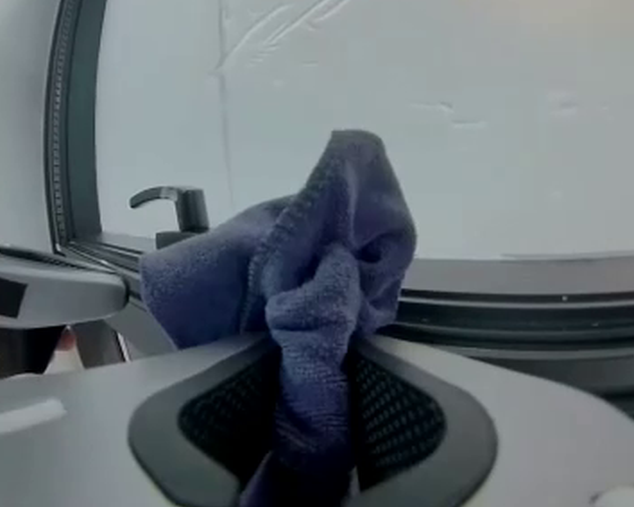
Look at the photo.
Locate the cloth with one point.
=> (316,289)
